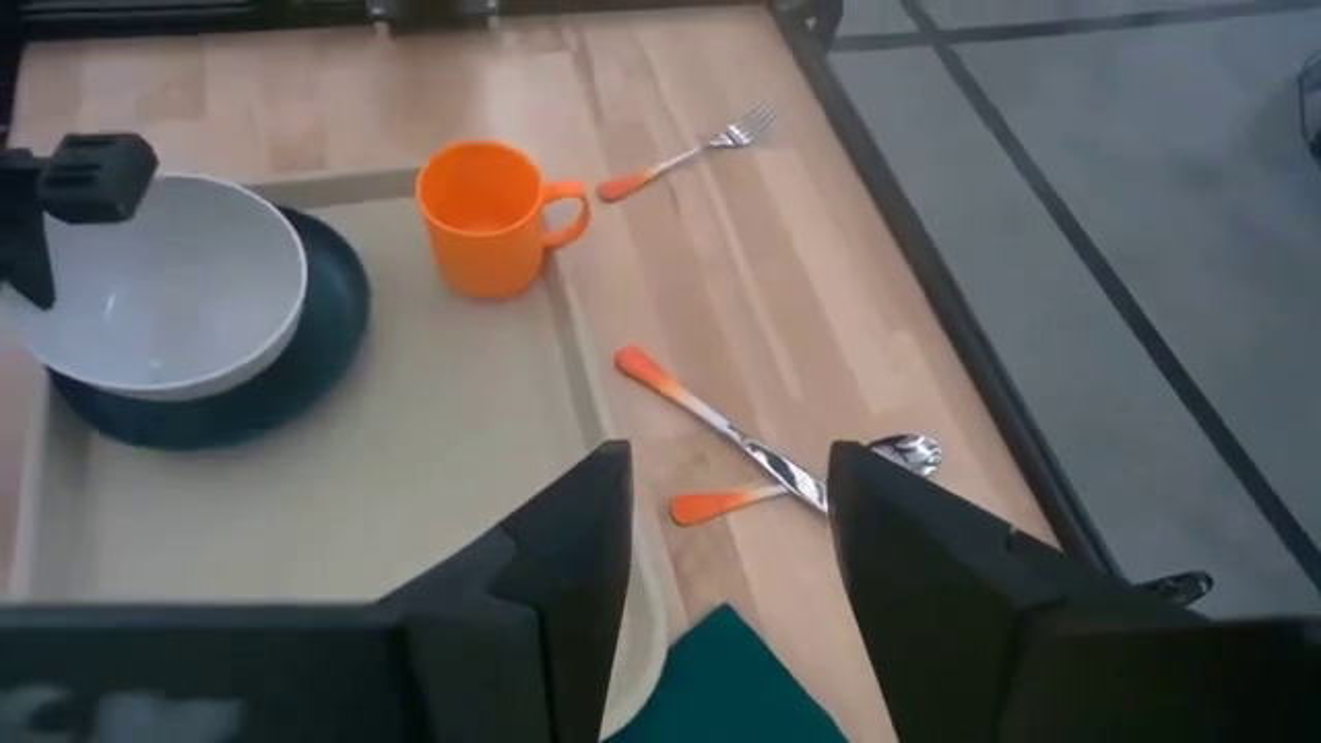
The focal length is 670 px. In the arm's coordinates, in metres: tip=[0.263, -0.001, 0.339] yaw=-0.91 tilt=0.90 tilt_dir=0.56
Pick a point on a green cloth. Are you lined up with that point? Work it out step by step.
Green cloth: pixel (727, 700)
Spot straight below the gripper: (611, 684)
Gap right in the image ≈ 0.073 m
Gap up in the image ≈ -0.007 m
Image right, in the arm's axes = (cos(yaw), sin(yaw)) = (cos(-0.91), sin(-0.91)) = (0.614, -0.790)
Image up, in the arm's axes = (-sin(yaw), cos(yaw)) = (0.790, 0.614)
Move = gap right · image right + gap up · image up = 0.073 · (0.614, -0.790) + (-0.007) · (0.790, 0.614) = (0.039, -0.062) m
Goal = tip + move = (0.263, -0.001) + (0.039, -0.062) = (0.302, -0.063) m
Length of the move = √(0.039² + (-0.062)²) = 0.073 m
Lined up (within 0.02 m)? 0.073 ≥ 0.02, so no
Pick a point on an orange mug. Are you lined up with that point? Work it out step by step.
Orange mug: pixel (484, 195)
Spot straight below the gripper: (611, 684)
Gap right in the image ≈ -0.115 m
Gap up in the image ≈ 0.331 m
Image right, in the arm's axes = (cos(yaw), sin(yaw)) = (cos(-0.91), sin(-0.91)) = (0.614, -0.790)
Image up, in the arm's axes = (-sin(yaw), cos(yaw)) = (0.790, 0.614)
Move = gap right · image right + gap up · image up = -0.115 · (0.614, -0.790) + 0.331 · (0.790, 0.614) = (0.191, 0.294) m
Goal = tip + move = (0.263, -0.001) + (0.191, 0.294) = (0.454, 0.293) m
Length of the move = √(0.191² + 0.294²) = 0.351 m
Lined up (within 0.02 m)? 0.351 ≥ 0.02, so no
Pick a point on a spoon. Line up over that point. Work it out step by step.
Spoon: pixel (919, 453)
Spot straight below the gripper: (611, 684)
Gap right in the image ≈ 0.229 m
Gap up in the image ≈ 0.164 m
Image right, in the arm's axes = (cos(yaw), sin(yaw)) = (cos(-0.91), sin(-0.91)) = (0.614, -0.790)
Image up, in the arm's axes = (-sin(yaw), cos(yaw)) = (0.790, 0.614)
Move = gap right · image right + gap up · image up = 0.229 · (0.614, -0.790) + 0.164 · (0.790, 0.614) = (0.270, -0.080) m
Goal = tip + move = (0.263, -0.001) + (0.270, -0.080) = (0.533, -0.081) m
Length of the move = √(0.270² + (-0.080)²) = 0.282 m
Lined up already (within 0.02 m)? 0.282 ≥ 0.02, so no
